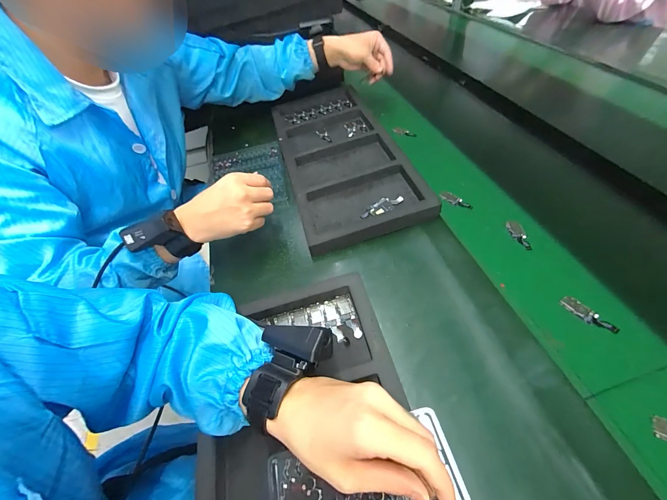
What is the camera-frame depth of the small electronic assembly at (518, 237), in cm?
43.8
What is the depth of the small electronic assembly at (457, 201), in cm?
49.9
